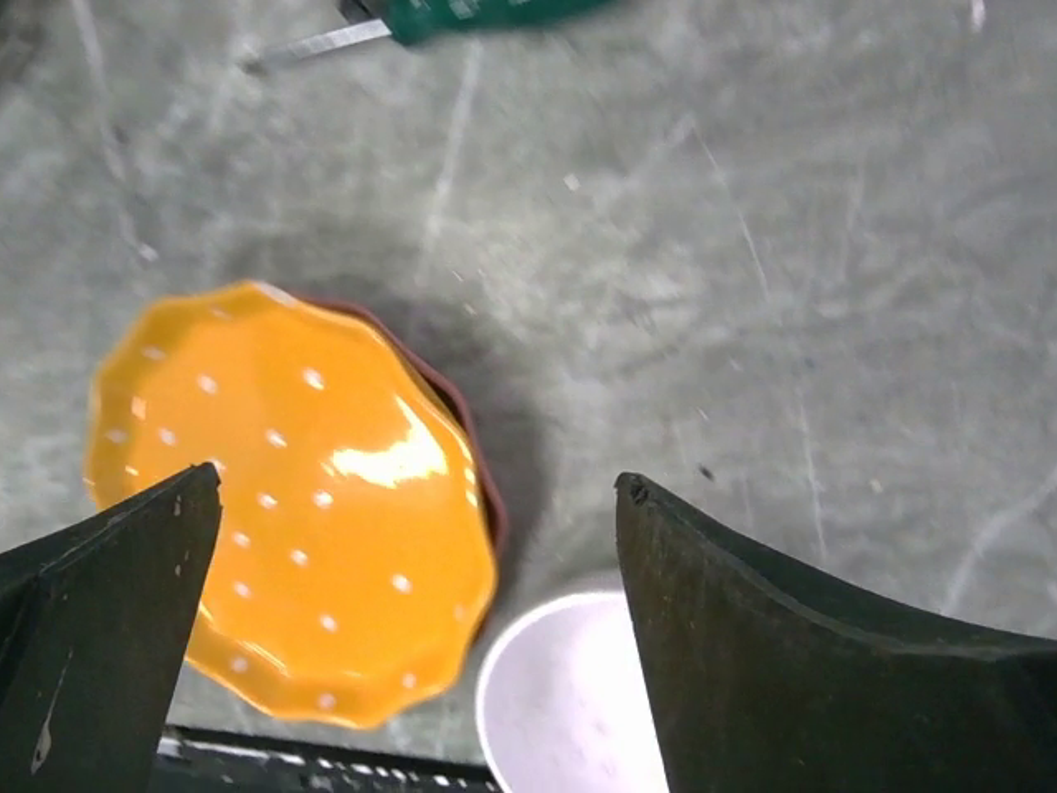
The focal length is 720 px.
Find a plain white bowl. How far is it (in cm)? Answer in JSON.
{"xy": [564, 726], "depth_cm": 28.7}
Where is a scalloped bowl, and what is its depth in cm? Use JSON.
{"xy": [248, 380], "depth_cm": 29.7}
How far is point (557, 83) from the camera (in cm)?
26.0
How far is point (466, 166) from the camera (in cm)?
27.8
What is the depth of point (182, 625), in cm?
12.9
